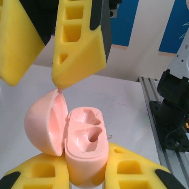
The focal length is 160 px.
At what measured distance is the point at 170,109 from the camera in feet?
1.359

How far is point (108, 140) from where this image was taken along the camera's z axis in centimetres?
37.7

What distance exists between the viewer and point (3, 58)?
0.093 metres

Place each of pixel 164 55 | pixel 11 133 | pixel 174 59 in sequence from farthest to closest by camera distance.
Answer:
1. pixel 164 55
2. pixel 174 59
3. pixel 11 133

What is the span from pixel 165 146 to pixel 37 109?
376mm

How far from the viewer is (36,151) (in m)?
0.322

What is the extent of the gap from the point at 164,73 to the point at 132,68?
1.088 feet

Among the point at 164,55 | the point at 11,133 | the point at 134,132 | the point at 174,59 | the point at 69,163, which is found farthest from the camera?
the point at 164,55

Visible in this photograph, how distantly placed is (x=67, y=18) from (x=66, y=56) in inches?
0.94

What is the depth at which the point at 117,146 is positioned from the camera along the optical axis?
0.269 ft

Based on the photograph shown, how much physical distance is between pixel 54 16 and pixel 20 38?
4.8cm

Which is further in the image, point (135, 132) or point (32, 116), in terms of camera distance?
point (135, 132)

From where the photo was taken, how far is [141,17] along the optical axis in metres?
0.619

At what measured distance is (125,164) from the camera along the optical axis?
2.77 inches

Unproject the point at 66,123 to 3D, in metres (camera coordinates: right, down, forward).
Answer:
(-0.015, 0.016, 0.088)

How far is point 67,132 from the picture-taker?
80 millimetres

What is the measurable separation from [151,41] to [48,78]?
441 millimetres

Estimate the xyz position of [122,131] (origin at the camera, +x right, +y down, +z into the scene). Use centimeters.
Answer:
(6.9, 9.5, 40.9)

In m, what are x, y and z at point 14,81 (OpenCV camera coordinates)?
(-0.054, -0.009, 0.104)

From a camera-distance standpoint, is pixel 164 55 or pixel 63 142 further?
pixel 164 55

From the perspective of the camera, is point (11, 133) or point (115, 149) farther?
point (11, 133)

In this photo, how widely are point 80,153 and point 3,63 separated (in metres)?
0.071

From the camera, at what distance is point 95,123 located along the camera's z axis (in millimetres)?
95
